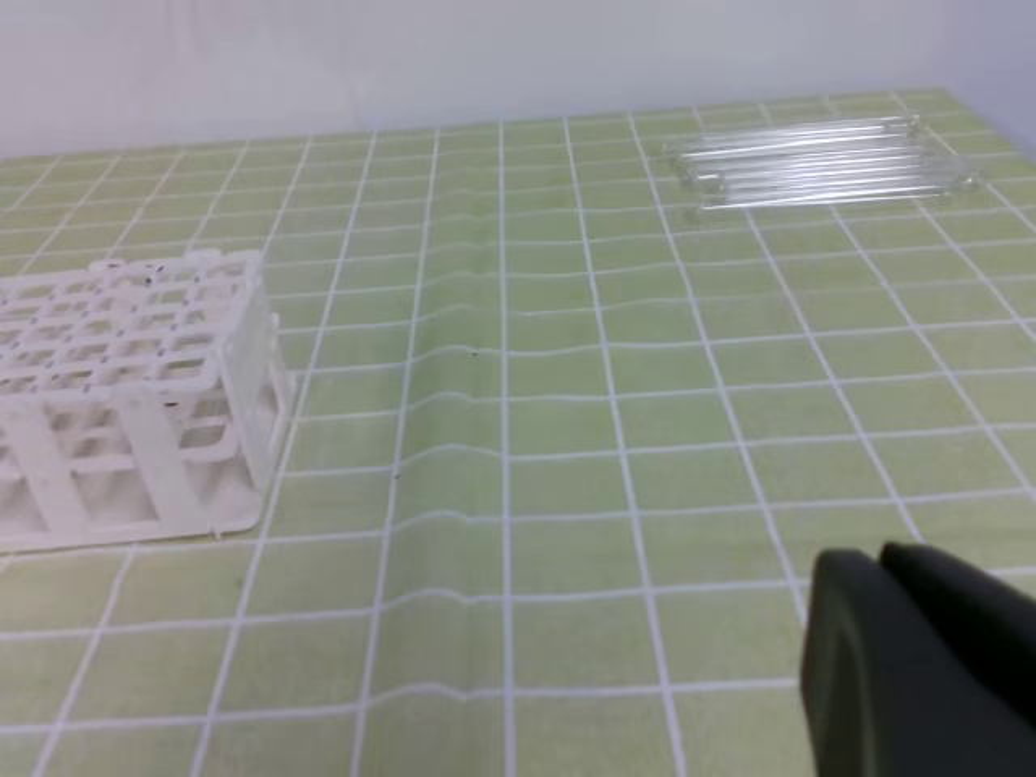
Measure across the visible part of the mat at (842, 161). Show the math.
Actual span ≈ 17.3 cm
Edge pixels: (680, 177), (954, 151)
Span in the image = sqrt((954 - 680)^2 + (177 - 151)^2) = 275 px
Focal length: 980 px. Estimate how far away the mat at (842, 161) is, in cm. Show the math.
Depth = focal length * actual span / span in the image = 980 * 17.3 / 275 = 61.7 cm
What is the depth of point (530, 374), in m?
0.448
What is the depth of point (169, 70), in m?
0.733
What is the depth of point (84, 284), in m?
0.412
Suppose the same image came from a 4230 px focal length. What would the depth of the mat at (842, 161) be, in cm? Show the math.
Depth = focal length * actual span / span in the image = 4230 * 17.3 / 275 = 266.1 cm
